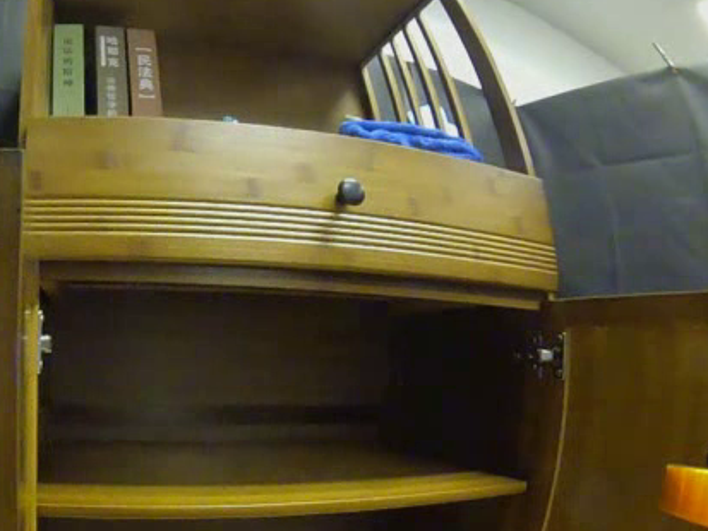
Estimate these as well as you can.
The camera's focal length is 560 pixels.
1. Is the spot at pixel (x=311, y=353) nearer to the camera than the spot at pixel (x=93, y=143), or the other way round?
spot at pixel (x=93, y=143)
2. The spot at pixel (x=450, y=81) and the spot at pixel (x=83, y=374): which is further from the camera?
spot at pixel (x=450, y=81)
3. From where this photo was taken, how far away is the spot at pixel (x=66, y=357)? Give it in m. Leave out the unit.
0.680
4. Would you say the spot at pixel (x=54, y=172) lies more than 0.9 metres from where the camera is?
No
